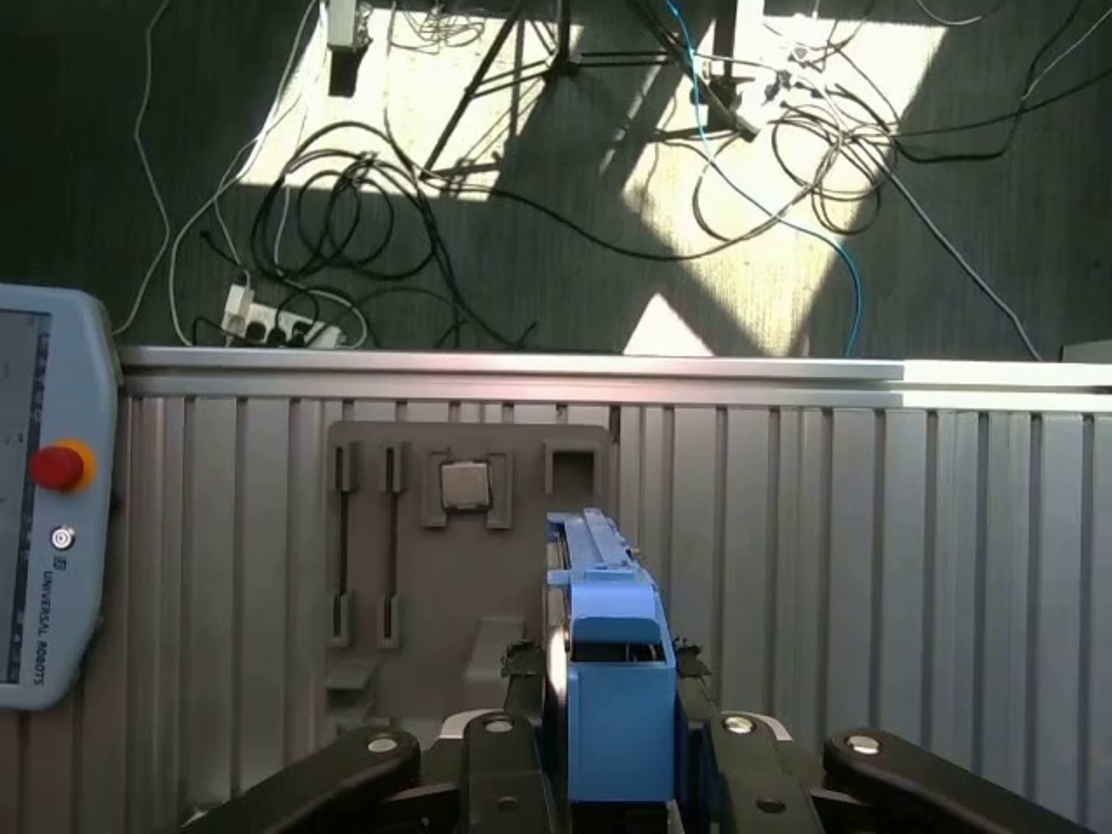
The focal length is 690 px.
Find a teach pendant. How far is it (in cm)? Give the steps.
Location: (44, 523)
Opposite edges: (59, 289), (59, 699)
Size in the image = 699 - 289 = 410 px
True size ≈ 28.7 cm
Depth = focal length * true size / size in the image = 690 * 28.7 / 410 = 48.3 cm
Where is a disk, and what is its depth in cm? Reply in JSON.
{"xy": [608, 669], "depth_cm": 12.9}
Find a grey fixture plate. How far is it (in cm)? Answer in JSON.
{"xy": [469, 523], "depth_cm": 50.3}
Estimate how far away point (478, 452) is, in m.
0.499
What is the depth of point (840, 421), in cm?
51.3
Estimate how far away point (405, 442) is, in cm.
49.9
